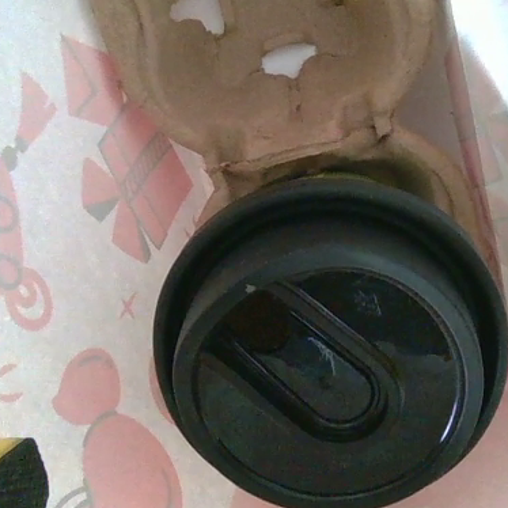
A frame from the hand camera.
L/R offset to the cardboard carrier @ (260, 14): 0.016 metres to the left
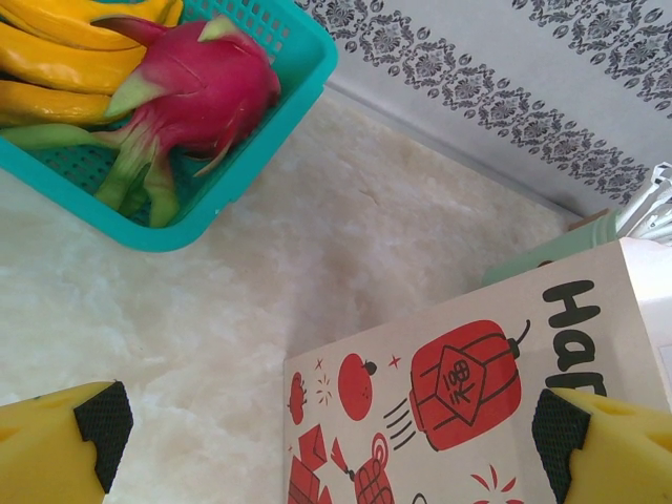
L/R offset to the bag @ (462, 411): 0.053 metres to the right
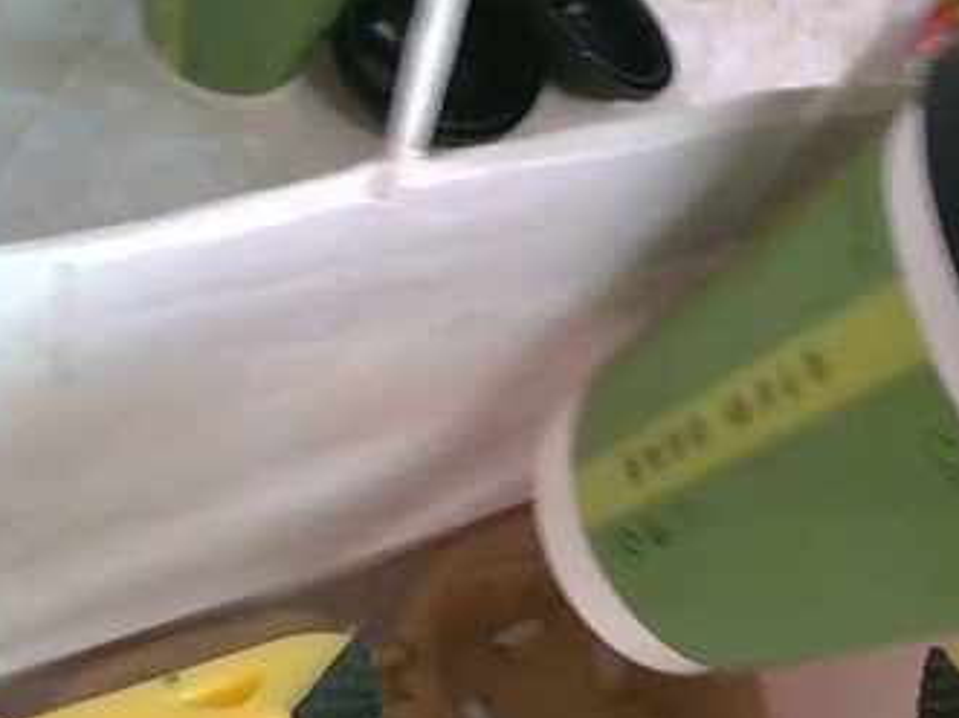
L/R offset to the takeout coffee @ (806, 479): 0.022 metres to the right
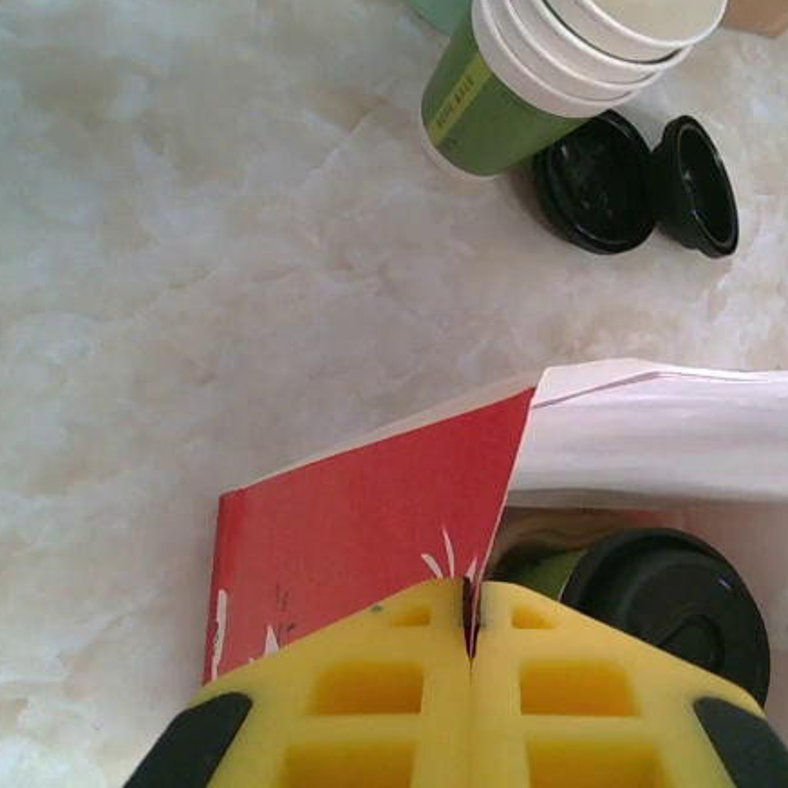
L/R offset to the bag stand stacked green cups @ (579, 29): 0.039 metres to the right
